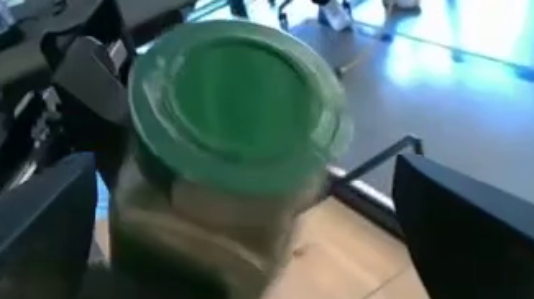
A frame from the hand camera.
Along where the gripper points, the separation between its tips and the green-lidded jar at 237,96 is 0.6 centimeters.
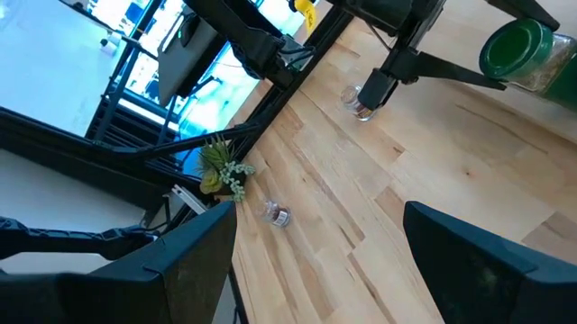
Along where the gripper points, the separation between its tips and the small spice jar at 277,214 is 37.2 centimeters.
